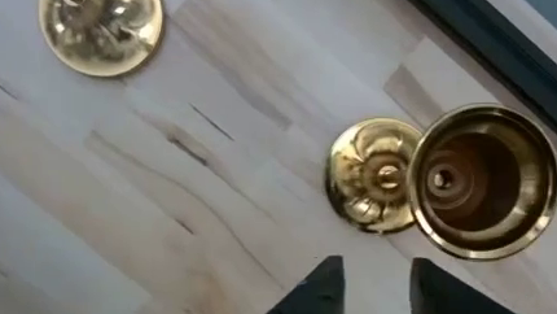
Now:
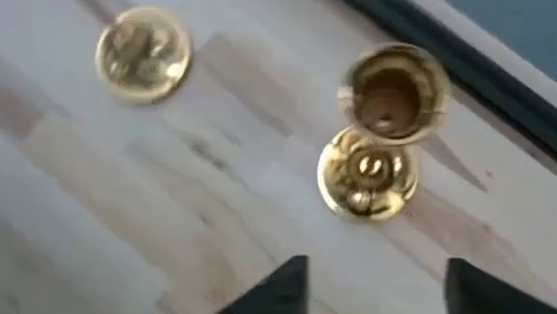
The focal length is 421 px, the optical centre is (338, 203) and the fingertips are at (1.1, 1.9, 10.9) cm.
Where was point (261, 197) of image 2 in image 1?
[254, 201]
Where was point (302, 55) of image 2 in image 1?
[305, 25]
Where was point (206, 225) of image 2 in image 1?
[190, 232]
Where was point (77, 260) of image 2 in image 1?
[35, 269]
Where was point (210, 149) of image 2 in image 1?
[190, 141]
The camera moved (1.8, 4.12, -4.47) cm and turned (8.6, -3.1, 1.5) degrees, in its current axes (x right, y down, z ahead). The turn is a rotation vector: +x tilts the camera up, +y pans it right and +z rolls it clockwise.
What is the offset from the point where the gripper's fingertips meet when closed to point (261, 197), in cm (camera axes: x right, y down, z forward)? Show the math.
Match in image 1: (254, 201)
Lens distortion: small
Corrected for the turn = (254, 201) rotated by (-8.6, 3.1, -1.5) degrees = (278, 266)
Parallax in y = 266 - 197 = 69 px
Pixels from centre = 266 - 203 = 63 px
Depth = (focal length · move down - pixels from centre · move ahead) / parallax = (421 · 4.12 - 63 · (-4.47)) / 69 = (1734.52 - (-281.61)) / 69 = 2016.13 / 69 = 29.2 cm
Right of the camera = (x - centre x) · depth / focal length = (261 - 338) · 29.2 / 421 = -5.3 cm
Down from the camera = (y - centre y) · depth / focal length = (197 - 203) · 29.2 / 421 = -0.4 cm
Offset = (right, down, depth) - fingertips = (-5.3, -0.4, 29.2) - (1.1, 1.9, 10.9) = (-6.4, -2.3, 18.3) cm
Would closing now pinch that exact spot? no
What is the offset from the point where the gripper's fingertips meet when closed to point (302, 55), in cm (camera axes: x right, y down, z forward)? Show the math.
Match in image 1: (305, 25)
Lens distortion: small
Corrected for the turn = (305, 25) rotated by (-8.6, 3.1, -1.5) degrees = (325, 97)
Parallax in y = 97 - 55 = 42 px
Pixels from centre = 97 - 203 = -106 px
Depth = (focal length · move down - pixels from centre · move ahead) / parallax = (421 · 4.12 - (-106) · (-4.47)) / 42 = (1734.52 - 473.82) / 42 = 1260.7 / 42 = 30.0 cm
Right of the camera = (x - centre x) · depth / focal length = (302 - 338) · 30.0 / 421 = -2.6 cm
Down from the camera = (y - centre y) · depth / focal length = (55 - 203) · 30.0 / 421 = -10.5 cm
Offset = (right, down, depth) - fingertips = (-2.6, -10.5, 30.0) - (1.1, 1.9, 10.9) = (-3.7, -12.4, 19.1) cm
Would closing now pinch that exact spot? no
